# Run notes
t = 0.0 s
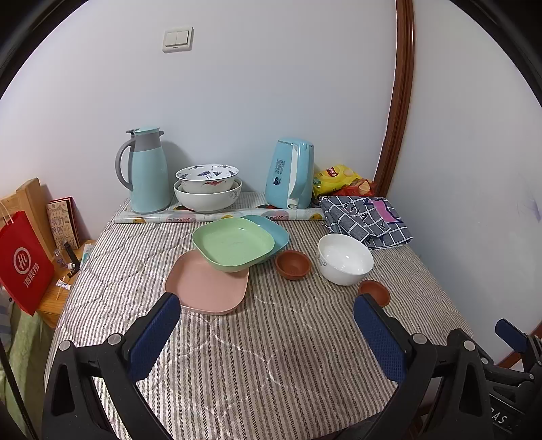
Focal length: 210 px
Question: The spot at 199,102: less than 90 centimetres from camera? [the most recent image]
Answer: Yes.

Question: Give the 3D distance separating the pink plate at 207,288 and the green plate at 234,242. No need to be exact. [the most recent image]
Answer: 11 centimetres.

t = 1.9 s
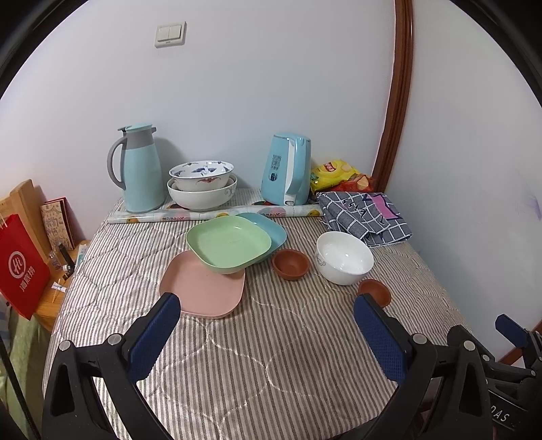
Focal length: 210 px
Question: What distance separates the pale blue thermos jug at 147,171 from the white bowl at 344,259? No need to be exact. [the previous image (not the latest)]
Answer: 54 centimetres.

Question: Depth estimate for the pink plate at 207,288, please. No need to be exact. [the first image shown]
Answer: 36 centimetres.

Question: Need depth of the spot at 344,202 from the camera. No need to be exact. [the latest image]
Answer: 55 centimetres.

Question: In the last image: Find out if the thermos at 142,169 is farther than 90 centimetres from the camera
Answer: No.

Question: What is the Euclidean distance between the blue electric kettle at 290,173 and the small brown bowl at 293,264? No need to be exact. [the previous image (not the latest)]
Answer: 26 centimetres.

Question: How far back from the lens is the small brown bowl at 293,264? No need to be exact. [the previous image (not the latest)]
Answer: 42 centimetres.

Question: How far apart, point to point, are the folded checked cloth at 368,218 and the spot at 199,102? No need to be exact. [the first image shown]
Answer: 61 centimetres.

